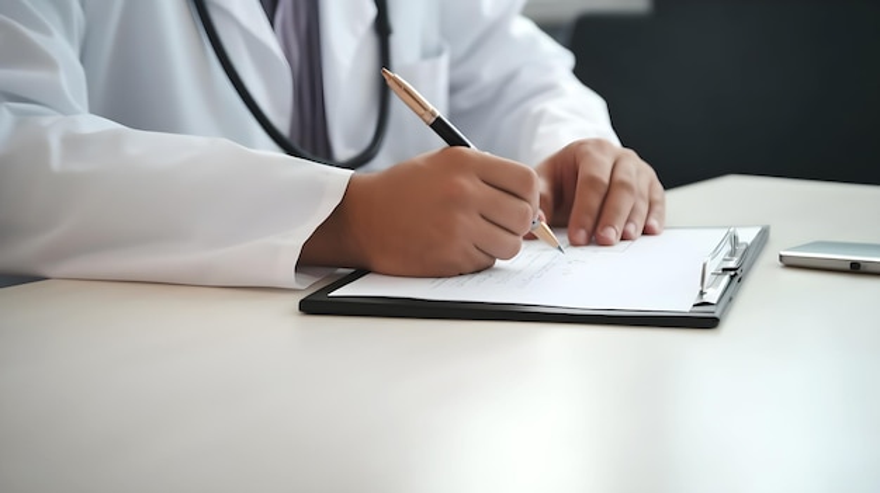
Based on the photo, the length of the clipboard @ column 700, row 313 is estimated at 0.26 m.
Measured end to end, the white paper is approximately 0.26 m.
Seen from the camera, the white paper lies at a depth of 0.95 m.
